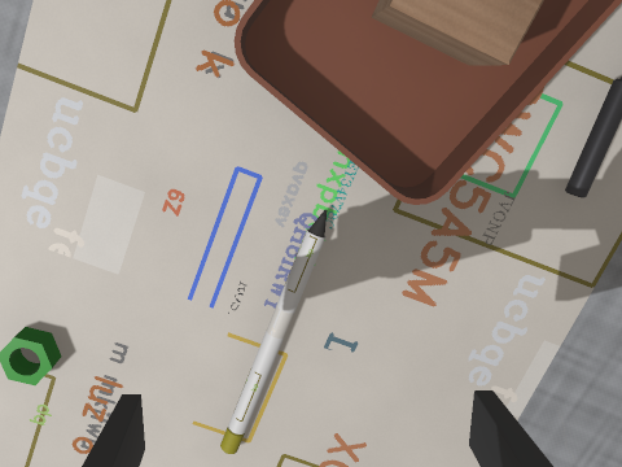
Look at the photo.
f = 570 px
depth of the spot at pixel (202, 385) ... 24 cm
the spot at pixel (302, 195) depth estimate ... 22 cm
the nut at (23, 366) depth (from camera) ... 23 cm
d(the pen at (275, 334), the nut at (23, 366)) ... 10 cm
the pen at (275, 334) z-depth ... 22 cm
